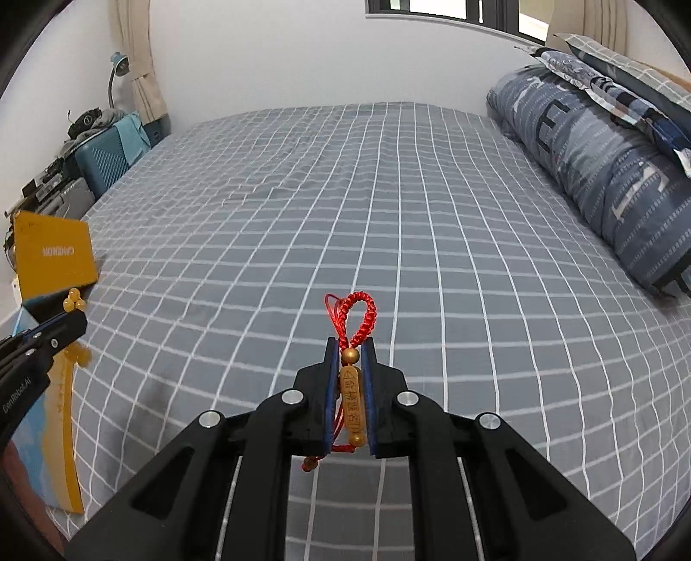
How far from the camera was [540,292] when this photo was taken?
279mm

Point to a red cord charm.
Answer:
(352, 396)

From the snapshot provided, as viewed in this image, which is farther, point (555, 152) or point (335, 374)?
point (555, 152)

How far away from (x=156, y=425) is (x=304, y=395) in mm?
225

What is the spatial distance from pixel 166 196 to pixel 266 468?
727 mm

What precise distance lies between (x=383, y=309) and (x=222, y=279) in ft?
0.68

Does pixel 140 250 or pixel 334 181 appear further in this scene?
pixel 334 181

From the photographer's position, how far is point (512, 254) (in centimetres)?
33.7

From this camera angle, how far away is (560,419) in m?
0.17

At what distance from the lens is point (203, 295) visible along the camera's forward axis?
0.973 feet

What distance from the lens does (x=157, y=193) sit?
56.1cm

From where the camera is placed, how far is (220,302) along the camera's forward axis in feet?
0.95

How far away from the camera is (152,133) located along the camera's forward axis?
84.7 centimetres

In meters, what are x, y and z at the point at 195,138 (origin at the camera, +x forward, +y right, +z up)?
(0.799, -0.616, 0.561)

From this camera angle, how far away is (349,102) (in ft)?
2.78

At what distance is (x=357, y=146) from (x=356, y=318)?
0.55 m

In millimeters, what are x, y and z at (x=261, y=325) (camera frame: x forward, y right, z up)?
(264, -94, -46)
